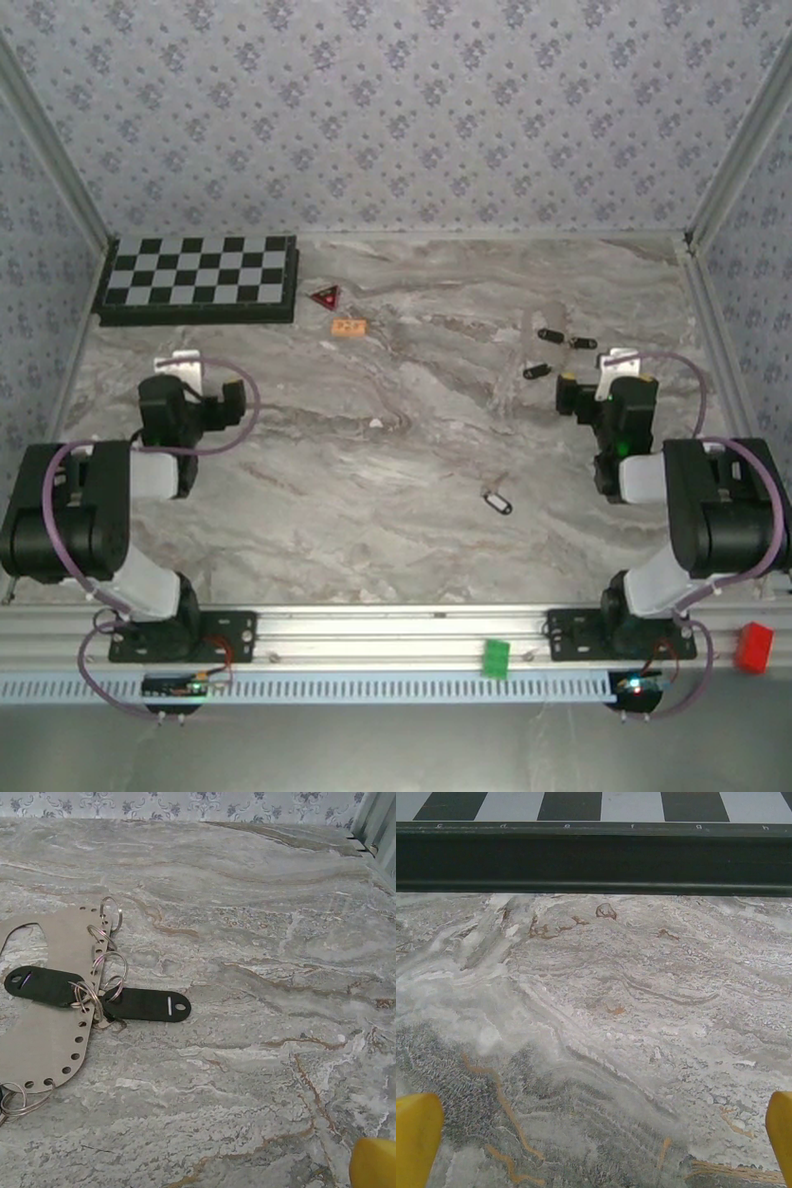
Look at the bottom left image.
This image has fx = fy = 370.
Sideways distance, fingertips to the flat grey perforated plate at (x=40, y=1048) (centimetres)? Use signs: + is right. -6.3
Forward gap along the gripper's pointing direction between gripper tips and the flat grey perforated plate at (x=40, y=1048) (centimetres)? 9.2
